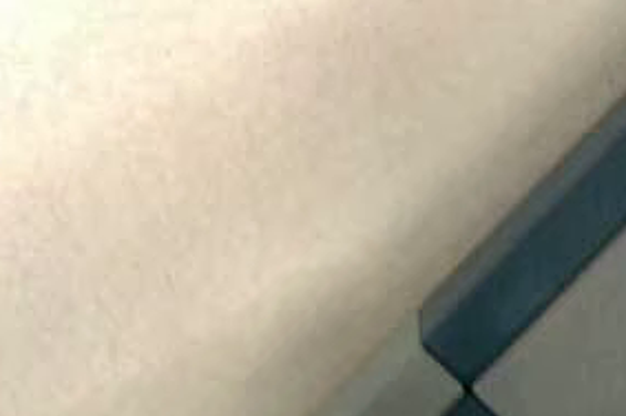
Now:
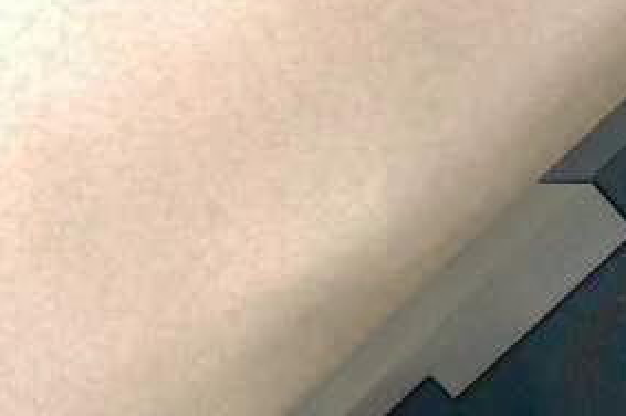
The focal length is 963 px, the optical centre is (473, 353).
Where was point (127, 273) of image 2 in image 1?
[33, 409]
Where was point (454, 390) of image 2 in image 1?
out of view
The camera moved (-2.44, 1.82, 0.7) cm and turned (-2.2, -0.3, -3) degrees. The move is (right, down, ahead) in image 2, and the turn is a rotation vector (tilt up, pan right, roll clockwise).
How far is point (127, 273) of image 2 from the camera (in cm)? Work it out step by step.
Same point in image 1: (33, 409)
Lens distortion: small
With the camera's turn undone = (33, 409) rotated by (2.2, 0.3, 3) degrees = (38, 349)
Shift in x = 38 − 127 = -89 px
Pixels from centre = 38 − 473 = -435 px
Depth = (focal length × move right − pixels from centre × move ahead) ÷ shift = (963 × (-2.44) − (-435) × 0.7) ÷ (-89) = (-2349.72 − (-304.5)) ÷ (-89) = -2045.22 ÷ (-89) = 23.0 cm
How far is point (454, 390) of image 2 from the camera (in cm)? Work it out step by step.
Same point in image 1: out of view, so can't triangulate
Depth by eye ≈ 14.5 cm
